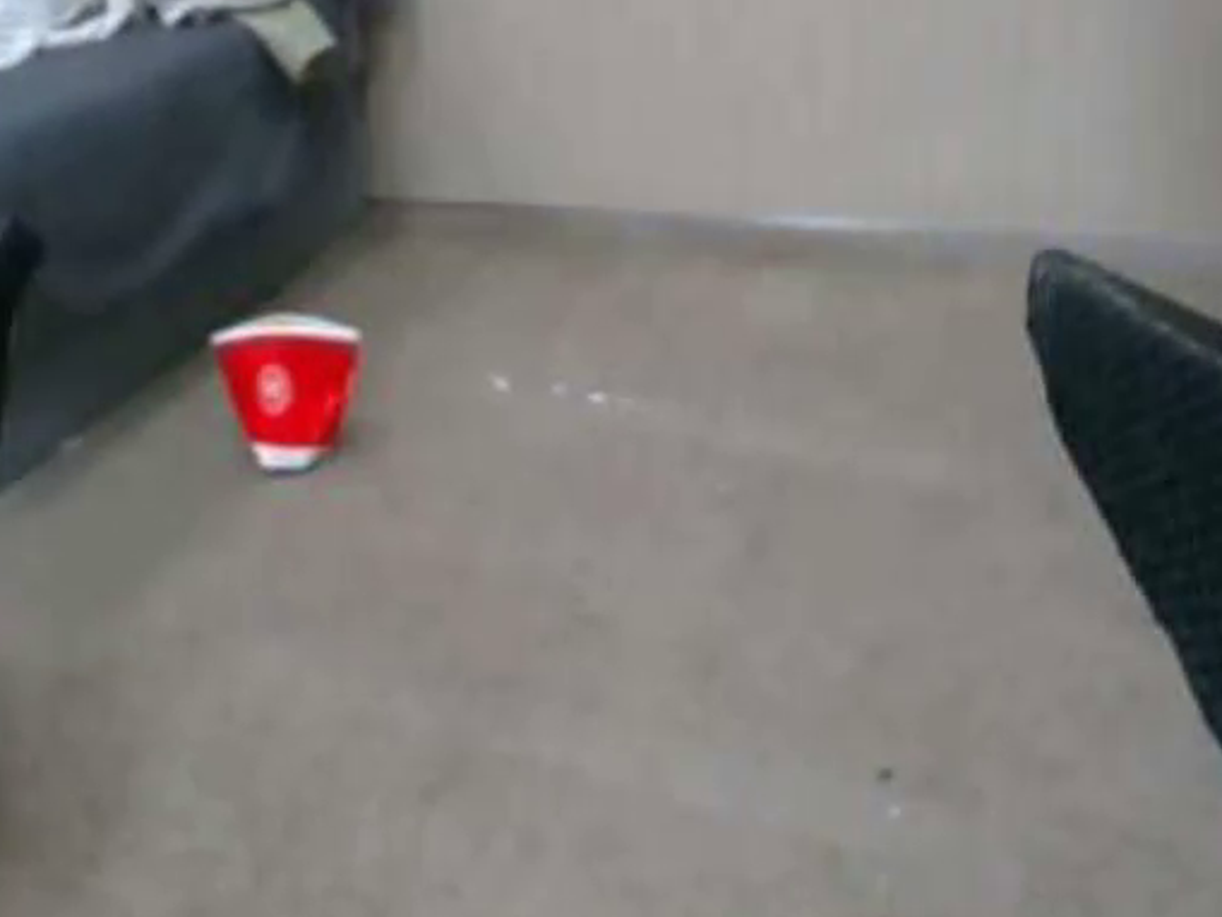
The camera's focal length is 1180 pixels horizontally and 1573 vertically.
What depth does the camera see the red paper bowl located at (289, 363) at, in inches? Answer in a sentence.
The camera is separated from the red paper bowl located at (289, 363) by 44.8 in.
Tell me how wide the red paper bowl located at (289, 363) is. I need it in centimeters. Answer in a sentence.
Width-wise, the red paper bowl located at (289, 363) comes in at 12.5 cm.
